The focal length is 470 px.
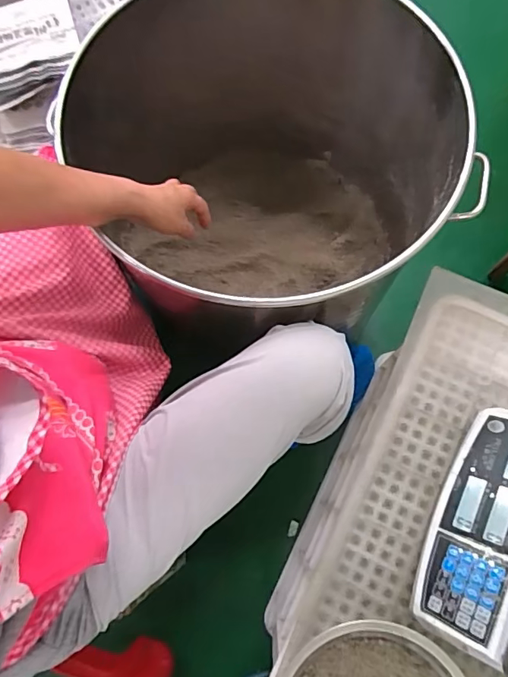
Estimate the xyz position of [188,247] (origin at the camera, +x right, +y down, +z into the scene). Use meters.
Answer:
(-0.125, -0.175, 0.917)

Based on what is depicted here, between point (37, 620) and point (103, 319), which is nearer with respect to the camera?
point (37, 620)

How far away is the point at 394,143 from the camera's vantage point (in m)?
0.781

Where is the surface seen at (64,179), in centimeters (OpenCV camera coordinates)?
(-19.7, -16.5, 49.9)

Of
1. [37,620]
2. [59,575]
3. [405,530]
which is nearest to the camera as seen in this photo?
[59,575]

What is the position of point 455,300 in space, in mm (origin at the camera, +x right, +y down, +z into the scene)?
(286, -54, 672)

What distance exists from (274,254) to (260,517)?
536 mm

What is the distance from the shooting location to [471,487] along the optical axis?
1.847ft

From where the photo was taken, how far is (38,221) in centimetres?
49.4

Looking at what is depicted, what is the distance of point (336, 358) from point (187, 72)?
0.663 meters

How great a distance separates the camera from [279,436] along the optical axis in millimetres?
502

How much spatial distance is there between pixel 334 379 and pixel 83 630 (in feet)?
1.173

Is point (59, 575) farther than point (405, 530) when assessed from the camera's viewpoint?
No

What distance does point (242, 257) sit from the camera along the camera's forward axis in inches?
36.78

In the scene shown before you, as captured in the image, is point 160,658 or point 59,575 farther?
point 160,658

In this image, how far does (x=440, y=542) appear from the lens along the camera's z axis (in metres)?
0.553

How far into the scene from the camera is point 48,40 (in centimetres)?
75.1

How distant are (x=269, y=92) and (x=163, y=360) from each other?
0.564 m

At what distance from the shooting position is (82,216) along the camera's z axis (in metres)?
0.520

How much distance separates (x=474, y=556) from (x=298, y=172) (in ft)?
2.674

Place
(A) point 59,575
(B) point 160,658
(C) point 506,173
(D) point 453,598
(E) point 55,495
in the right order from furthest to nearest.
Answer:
(C) point 506,173, (B) point 160,658, (D) point 453,598, (E) point 55,495, (A) point 59,575

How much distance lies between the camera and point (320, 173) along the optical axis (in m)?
1.030

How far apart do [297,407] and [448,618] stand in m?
0.285
